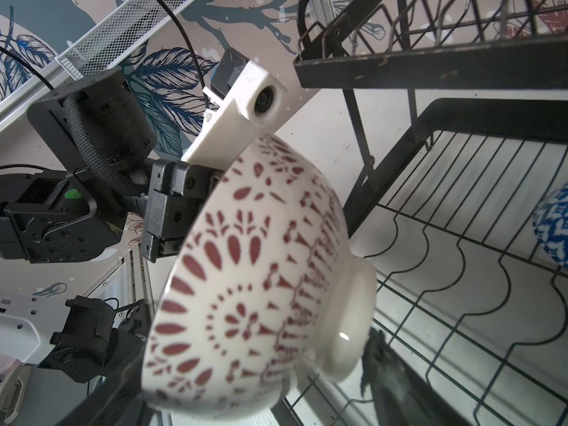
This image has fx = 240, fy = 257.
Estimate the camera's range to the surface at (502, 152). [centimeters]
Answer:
approx. 31.3 cm
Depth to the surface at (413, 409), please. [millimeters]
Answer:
approx. 67 mm
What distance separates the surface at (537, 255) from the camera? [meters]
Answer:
approx. 0.243 m
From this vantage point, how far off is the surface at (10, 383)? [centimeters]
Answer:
approx. 47.2 cm
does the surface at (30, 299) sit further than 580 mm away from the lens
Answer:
nope
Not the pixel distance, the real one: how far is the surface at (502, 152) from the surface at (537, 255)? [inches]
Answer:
approx. 5.1 in
